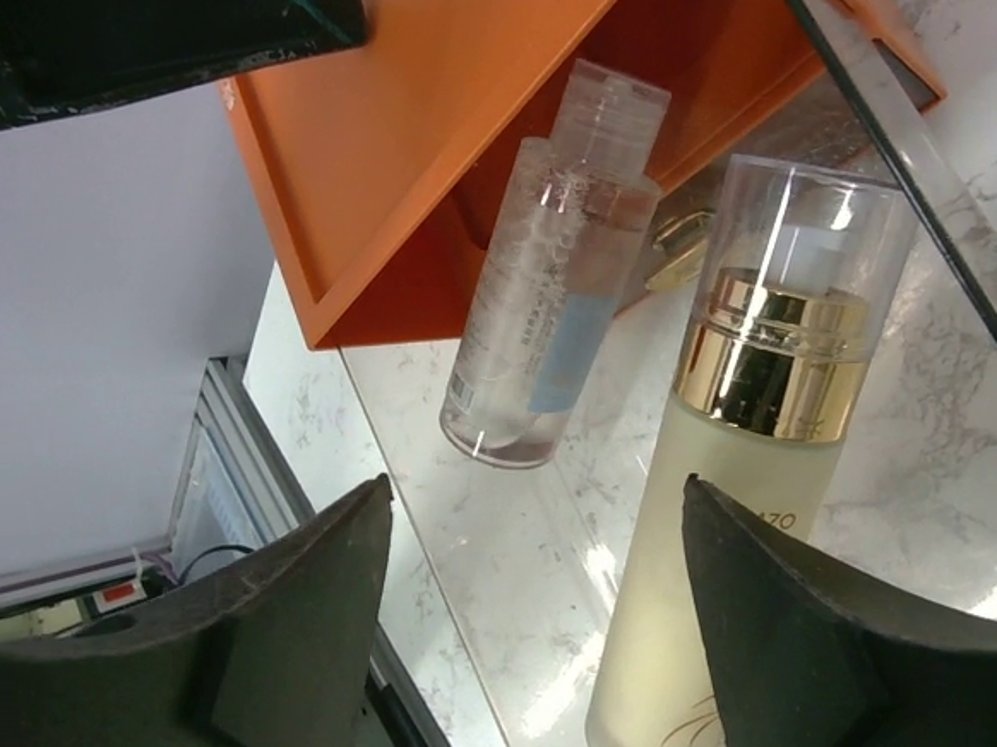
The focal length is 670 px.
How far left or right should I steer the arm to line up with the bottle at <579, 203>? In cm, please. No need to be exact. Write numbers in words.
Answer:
right: one centimetre
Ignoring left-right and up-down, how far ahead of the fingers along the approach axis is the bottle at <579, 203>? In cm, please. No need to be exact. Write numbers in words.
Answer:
seven centimetres
